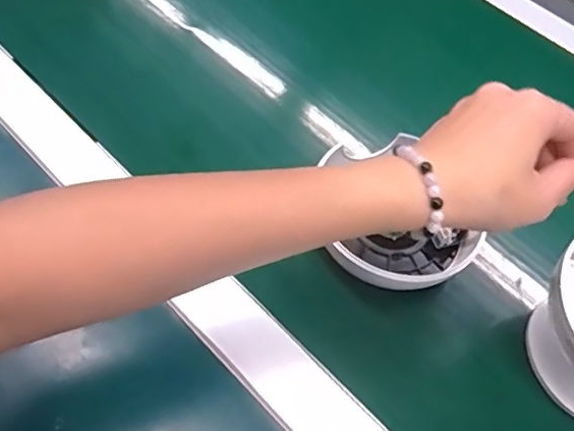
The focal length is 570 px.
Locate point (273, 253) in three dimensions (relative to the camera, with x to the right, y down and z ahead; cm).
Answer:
(-0.6, 1.7, 25.4)

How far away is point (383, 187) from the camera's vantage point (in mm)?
244

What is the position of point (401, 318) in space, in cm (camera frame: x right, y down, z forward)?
(8.9, 7.9, 43.7)

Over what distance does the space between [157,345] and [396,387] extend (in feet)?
0.709

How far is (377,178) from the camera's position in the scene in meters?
0.246

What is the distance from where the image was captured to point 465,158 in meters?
0.261

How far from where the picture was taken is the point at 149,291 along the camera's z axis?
0.797ft

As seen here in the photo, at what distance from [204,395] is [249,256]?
0.408 ft

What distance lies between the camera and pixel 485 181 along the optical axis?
0.826 ft

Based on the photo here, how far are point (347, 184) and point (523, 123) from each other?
0.089m

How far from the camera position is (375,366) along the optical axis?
0.460 metres

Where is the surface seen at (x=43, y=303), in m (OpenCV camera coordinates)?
(-0.094, 0.033, 0.221)

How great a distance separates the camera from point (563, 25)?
690 millimetres

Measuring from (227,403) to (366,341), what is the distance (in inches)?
5.98

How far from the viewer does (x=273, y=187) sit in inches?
9.61

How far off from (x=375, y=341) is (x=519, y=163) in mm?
231

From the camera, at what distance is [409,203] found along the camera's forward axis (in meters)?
0.246
